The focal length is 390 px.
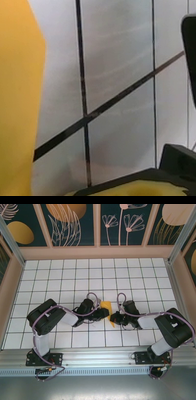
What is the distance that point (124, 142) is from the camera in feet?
0.69

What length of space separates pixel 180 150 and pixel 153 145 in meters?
0.09

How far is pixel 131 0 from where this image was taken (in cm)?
20.8

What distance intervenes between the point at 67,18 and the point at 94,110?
4.5 cm

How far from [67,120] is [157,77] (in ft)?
0.40

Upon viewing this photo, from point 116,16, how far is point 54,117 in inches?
2.80

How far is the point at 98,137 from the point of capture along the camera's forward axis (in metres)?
0.18

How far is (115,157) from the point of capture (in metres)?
0.20

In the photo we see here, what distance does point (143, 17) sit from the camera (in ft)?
0.74

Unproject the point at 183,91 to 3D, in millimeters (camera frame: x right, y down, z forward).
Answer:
(71, -5, 333)

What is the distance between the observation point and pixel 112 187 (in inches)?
5.59

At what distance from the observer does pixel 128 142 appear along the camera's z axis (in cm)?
21.5

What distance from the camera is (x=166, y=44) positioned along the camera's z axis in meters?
0.28

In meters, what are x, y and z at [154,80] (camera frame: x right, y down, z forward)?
(0.036, -0.011, 0.253)

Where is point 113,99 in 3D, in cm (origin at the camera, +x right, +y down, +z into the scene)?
(0.7, 0.1, 19.2)

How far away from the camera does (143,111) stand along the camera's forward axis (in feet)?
0.78
